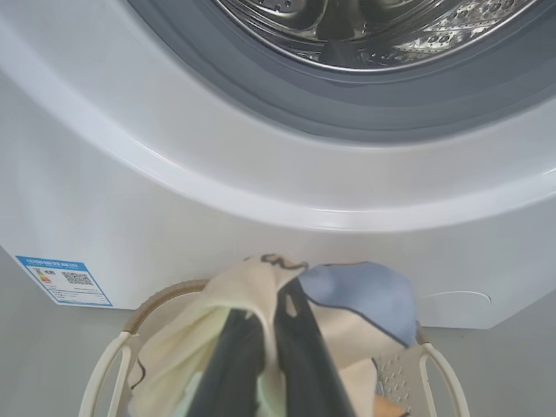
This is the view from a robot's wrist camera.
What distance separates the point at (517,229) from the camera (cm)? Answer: That's 27.4 cm.
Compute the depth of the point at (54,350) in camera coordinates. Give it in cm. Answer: Estimated at 39.2 cm.
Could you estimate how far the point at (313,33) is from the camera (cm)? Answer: Roughly 47.6 cm from the viewpoint.
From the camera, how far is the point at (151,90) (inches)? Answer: About 7.8 in.
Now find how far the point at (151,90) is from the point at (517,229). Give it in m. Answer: I get 0.300 m.
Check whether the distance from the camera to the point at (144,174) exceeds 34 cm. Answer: no
